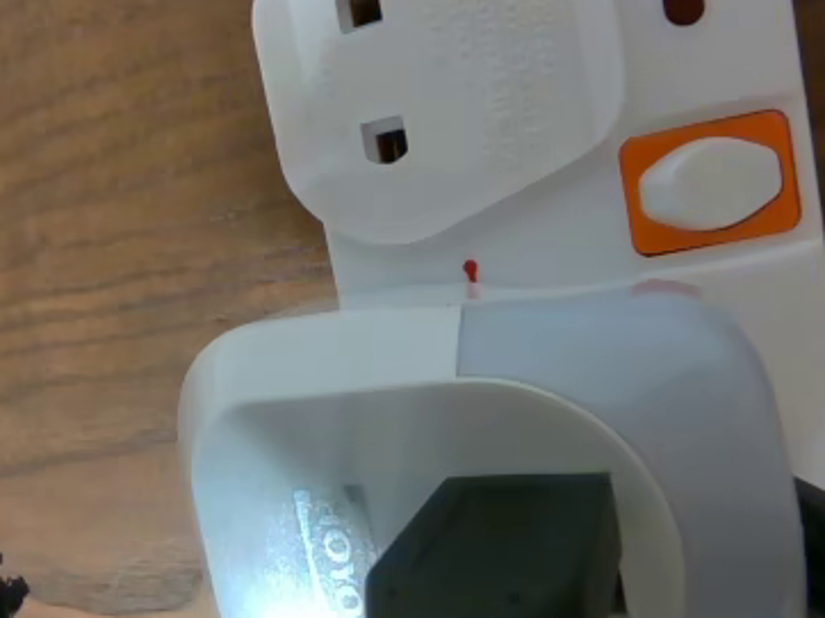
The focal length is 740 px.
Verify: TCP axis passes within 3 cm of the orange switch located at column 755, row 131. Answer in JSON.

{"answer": false}

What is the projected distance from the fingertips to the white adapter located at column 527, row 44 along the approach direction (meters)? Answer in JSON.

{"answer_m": 0.025}

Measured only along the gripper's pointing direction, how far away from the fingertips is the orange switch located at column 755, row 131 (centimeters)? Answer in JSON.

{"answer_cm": 2.0}

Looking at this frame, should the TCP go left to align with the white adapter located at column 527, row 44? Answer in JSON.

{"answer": false}

